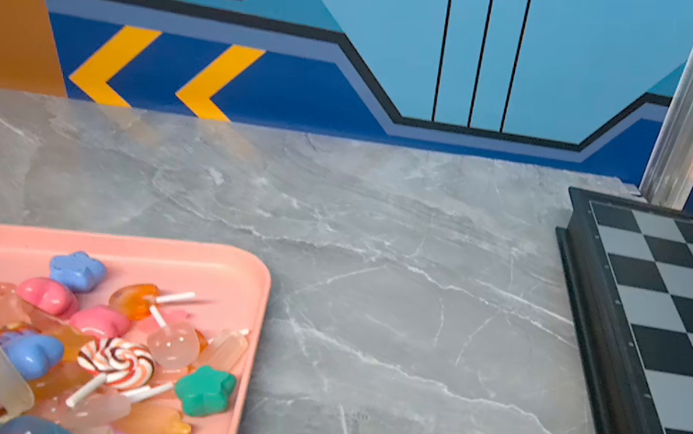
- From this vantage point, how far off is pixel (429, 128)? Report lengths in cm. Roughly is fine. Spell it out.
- fifty-five centimetres
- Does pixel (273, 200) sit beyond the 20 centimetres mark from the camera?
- yes
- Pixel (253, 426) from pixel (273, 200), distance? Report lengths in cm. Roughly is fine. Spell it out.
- twenty centimetres
